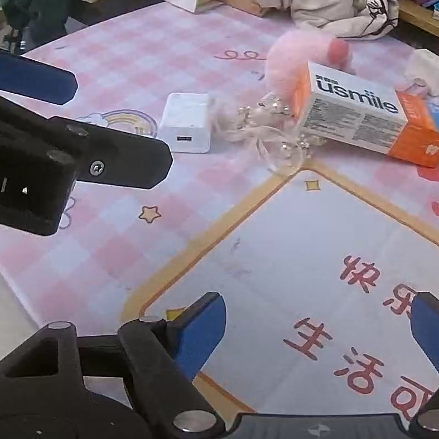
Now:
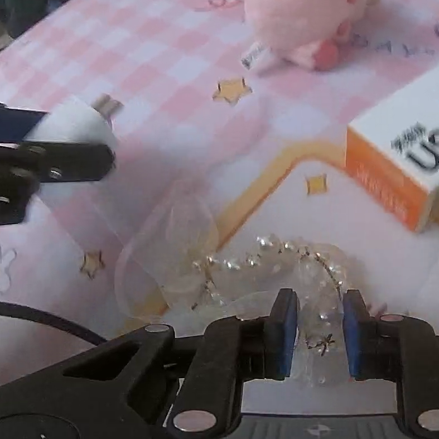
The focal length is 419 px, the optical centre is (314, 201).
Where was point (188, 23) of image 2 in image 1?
[210, 66]
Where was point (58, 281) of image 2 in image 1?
[119, 223]
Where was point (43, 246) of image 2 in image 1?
[102, 198]
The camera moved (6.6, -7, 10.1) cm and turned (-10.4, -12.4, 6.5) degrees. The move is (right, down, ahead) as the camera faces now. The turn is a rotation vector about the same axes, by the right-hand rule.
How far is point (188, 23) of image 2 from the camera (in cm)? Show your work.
Match in image 1: (210, 66)
Lens distortion: too large to triangulate
Depth ≈ 32.9 cm
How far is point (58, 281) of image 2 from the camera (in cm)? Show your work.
Match in image 1: (119, 223)
Lens distortion: too large to triangulate
Depth ≈ 20.0 cm
